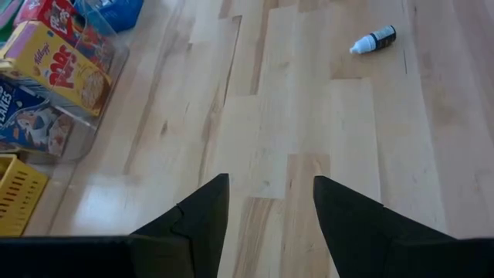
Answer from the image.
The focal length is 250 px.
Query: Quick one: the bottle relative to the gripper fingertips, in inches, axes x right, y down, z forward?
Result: 5.3, -5.2, 6.4
